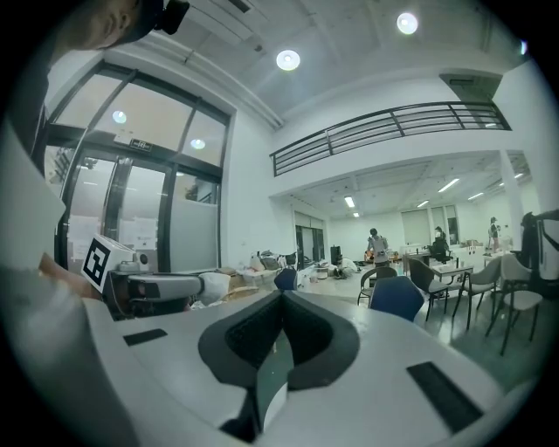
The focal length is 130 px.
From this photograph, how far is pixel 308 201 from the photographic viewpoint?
519.2 centimetres

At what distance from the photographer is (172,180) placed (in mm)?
2054

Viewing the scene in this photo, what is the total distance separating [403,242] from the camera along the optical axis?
231.74 inches

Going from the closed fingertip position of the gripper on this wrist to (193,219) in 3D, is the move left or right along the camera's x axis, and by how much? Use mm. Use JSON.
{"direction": "left", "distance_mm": 1766}

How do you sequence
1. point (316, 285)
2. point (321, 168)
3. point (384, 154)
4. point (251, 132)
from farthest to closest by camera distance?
point (316, 285) → point (251, 132) → point (321, 168) → point (384, 154)

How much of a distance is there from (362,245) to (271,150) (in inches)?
286.54

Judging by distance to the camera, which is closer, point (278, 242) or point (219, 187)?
point (219, 187)

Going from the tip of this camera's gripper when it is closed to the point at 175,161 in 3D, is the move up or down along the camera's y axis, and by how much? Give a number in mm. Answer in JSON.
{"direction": "up", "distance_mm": 1300}

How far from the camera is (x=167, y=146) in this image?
2.012m

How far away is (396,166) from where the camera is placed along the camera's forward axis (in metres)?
2.094

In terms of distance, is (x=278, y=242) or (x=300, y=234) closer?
(x=278, y=242)

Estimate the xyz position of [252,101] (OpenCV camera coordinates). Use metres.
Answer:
(-0.873, -3.784, 3.213)

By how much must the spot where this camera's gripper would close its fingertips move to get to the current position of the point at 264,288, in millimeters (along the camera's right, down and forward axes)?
(-378, 1455, 2751)

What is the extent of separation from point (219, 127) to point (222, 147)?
689 mm

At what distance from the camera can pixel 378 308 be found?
81.6 centimetres

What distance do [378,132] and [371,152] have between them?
0.771 meters

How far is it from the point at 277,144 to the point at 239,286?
427.8 centimetres

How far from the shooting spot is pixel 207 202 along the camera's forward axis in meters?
2.693

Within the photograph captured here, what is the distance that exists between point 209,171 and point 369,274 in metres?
3.770

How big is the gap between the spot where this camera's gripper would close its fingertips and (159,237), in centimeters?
274.5

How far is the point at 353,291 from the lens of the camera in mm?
3412

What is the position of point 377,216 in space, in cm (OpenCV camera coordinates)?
(575.5, -37.3, 685.4)

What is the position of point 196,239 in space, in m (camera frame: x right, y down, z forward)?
(-1.715, 0.333, 2.402)

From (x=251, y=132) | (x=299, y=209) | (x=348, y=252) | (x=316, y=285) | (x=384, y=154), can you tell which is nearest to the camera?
(x=384, y=154)

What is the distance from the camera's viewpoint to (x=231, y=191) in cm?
275.7

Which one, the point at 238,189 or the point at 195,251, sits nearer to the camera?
the point at 195,251

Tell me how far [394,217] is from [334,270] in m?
4.884
